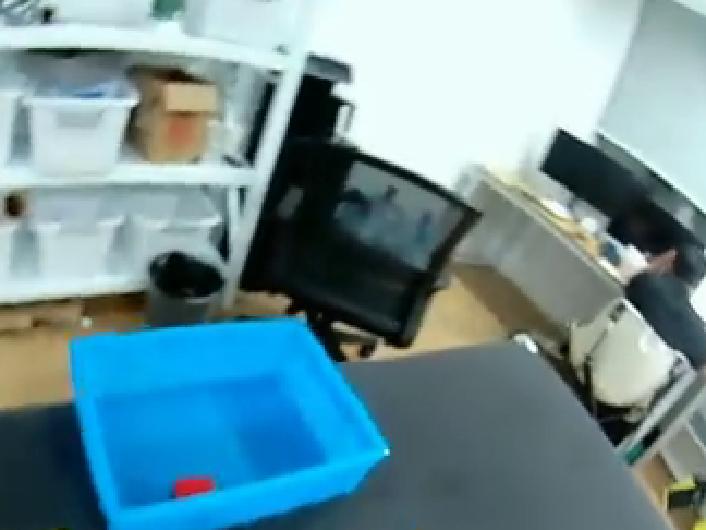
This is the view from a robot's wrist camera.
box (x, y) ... (221, 435)
